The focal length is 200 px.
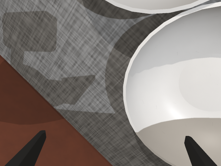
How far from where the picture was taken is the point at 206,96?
0.22 meters

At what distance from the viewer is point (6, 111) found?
600 millimetres

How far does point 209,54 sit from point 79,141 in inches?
23.06

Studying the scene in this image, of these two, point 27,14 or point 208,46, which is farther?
point 27,14

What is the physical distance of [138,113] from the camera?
0.736 feet

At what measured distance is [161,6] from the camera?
0.16 m

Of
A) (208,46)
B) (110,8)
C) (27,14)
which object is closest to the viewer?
(208,46)

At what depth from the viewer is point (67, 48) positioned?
10.88 inches

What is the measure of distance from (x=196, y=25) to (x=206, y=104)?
0.309 feet

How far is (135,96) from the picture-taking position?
8.65 inches

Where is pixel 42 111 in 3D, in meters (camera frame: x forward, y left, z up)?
(0.679, 0.238, -0.099)

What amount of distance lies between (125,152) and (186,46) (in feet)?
0.62

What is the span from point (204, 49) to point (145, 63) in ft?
0.21

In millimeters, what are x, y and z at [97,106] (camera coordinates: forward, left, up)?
(294, 19, -36)

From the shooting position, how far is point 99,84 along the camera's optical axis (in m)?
0.28

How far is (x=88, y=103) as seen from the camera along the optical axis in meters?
0.30
